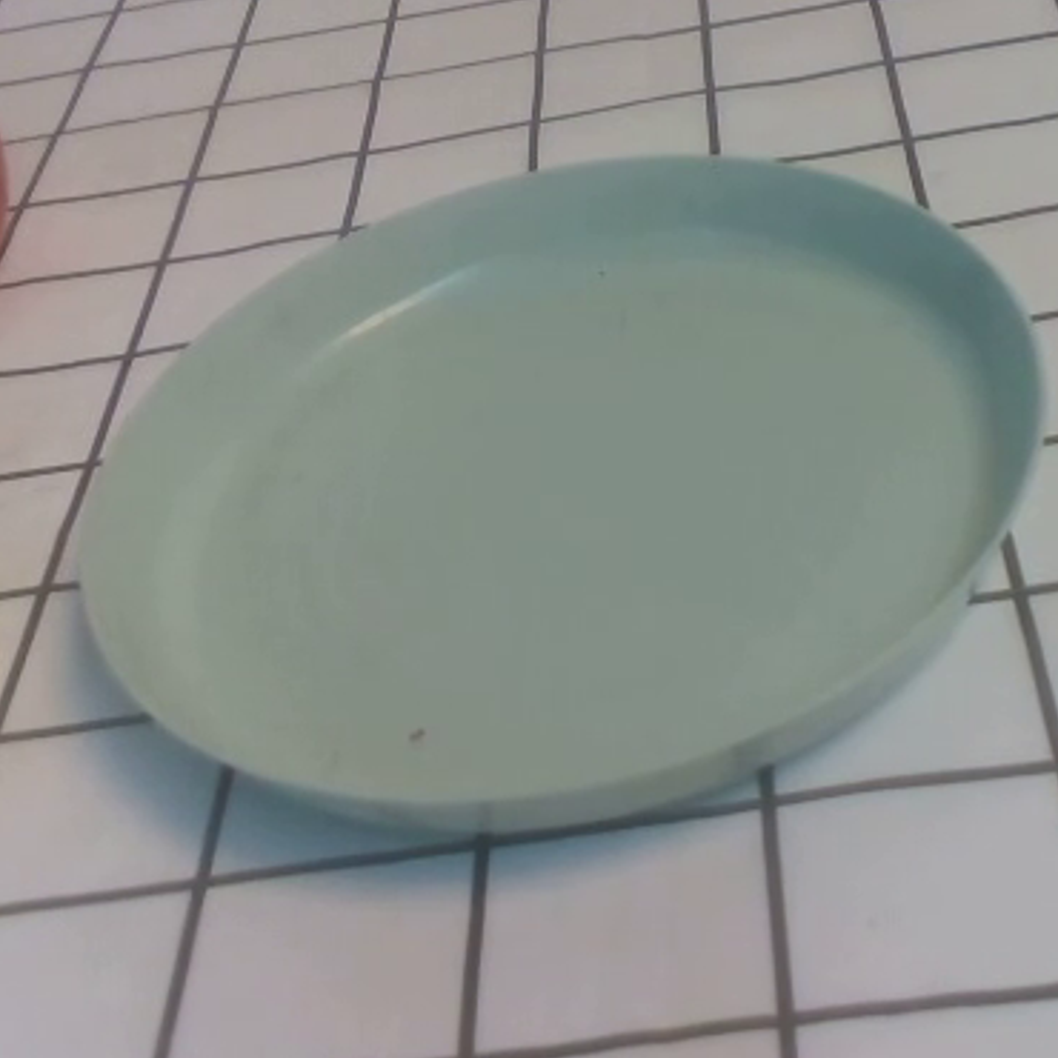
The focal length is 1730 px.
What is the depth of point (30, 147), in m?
0.535
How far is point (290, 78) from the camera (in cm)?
54.1
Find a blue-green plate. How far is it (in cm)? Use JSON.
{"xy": [556, 481], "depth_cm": 37.3}
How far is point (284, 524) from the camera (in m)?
0.377
